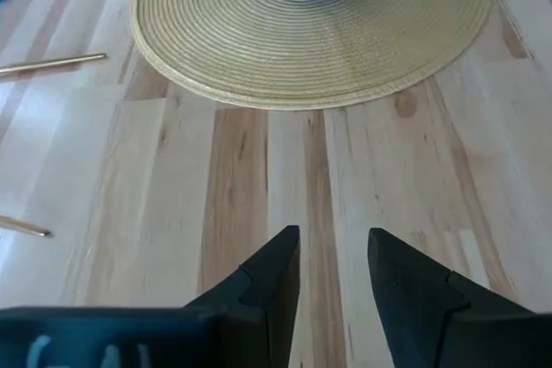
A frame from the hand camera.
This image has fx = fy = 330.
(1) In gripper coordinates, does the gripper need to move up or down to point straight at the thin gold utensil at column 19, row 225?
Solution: down
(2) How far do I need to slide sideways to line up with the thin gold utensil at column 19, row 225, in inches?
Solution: left by 8.6
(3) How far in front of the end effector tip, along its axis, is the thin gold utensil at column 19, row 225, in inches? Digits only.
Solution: 4.5
